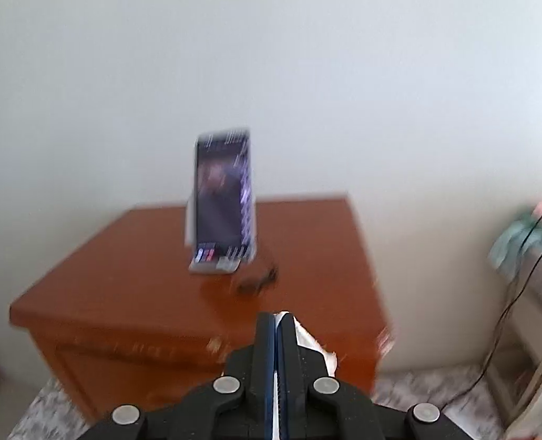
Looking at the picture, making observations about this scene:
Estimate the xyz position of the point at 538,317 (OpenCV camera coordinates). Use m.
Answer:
(0.608, 0.212, 0.522)

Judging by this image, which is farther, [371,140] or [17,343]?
[17,343]

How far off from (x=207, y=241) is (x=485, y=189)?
588 mm

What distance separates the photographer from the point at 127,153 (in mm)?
656

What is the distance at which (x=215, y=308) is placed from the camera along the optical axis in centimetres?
33.2

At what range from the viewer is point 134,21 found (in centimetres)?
54.6

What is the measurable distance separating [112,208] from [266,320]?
714 mm

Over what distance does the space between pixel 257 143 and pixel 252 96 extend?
94 millimetres

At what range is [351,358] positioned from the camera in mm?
280

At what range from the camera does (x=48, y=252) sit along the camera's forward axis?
79.3 cm

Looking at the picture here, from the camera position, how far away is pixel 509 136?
0.55 metres

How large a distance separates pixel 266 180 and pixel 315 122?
153 millimetres

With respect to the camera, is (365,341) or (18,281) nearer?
(365,341)

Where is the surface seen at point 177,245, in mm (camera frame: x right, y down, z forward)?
(-145, 39, 485)

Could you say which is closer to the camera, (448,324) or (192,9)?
(192,9)

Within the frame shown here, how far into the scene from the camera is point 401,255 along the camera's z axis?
0.67 m

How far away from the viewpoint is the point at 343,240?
1.520ft
